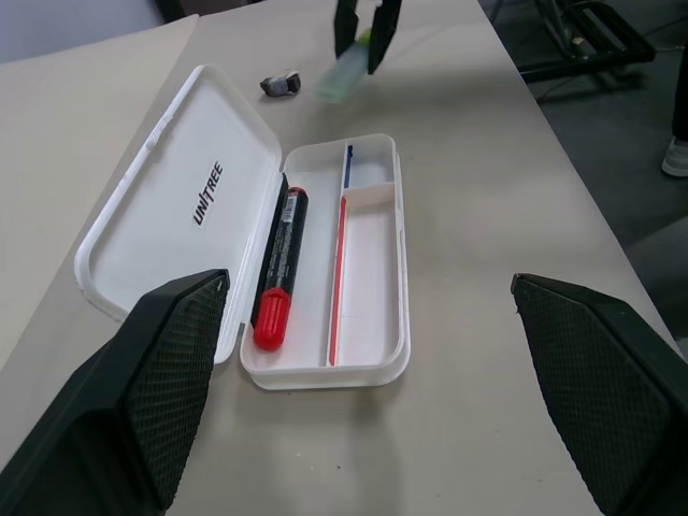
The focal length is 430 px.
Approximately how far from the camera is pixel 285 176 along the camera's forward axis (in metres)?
0.303

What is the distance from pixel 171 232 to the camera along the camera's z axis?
0.198 metres

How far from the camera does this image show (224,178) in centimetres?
24.5

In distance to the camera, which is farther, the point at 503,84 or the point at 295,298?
the point at 503,84

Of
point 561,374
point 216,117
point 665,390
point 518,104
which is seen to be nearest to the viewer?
point 665,390

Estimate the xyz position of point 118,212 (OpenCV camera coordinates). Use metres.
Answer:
(-0.091, -0.019, 0.170)

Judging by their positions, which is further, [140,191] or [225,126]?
[225,126]

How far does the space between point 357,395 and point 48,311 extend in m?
0.237

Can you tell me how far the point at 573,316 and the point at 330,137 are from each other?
296 millimetres

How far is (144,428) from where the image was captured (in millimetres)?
63

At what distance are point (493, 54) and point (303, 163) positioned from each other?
0.212 metres

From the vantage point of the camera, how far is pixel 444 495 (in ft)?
0.555

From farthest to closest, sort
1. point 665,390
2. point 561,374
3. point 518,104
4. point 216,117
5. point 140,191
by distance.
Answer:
1. point 518,104
2. point 216,117
3. point 140,191
4. point 561,374
5. point 665,390

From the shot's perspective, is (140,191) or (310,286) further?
(310,286)

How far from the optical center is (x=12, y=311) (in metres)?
0.304

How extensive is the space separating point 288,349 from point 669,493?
0.186 m

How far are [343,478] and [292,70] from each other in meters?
0.399

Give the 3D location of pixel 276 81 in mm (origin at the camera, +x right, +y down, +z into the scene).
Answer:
(-64, -171, 402)

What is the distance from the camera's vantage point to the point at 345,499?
17.9 centimetres

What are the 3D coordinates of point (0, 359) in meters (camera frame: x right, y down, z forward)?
(-0.228, 0.066, 0.277)

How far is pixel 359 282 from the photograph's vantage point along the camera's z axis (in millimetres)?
248

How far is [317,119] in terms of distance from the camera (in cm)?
36.8

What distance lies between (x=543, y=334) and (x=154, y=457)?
0.077m
